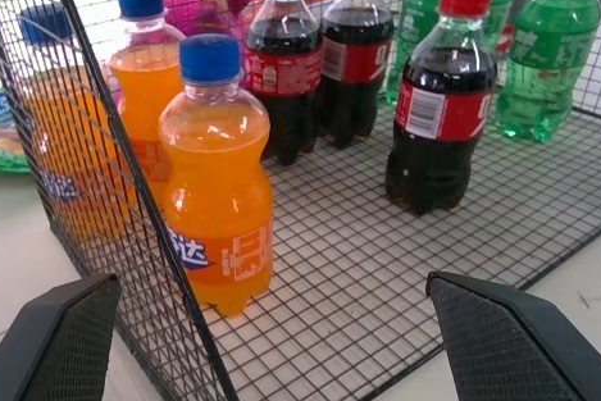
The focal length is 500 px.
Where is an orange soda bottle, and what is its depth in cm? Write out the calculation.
Location: (214, 180)
Endpoints: (215, 35), (215, 308)
Span in the image = 308 - 35 = 273 px
Real span ≈ 14.8 cm
Depth = focal length * real span / span in the image = 500 * 14.8 / 273 = 27.1 cm
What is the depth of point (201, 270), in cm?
27.6
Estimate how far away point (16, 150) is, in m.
0.439
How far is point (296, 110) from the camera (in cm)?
39.6
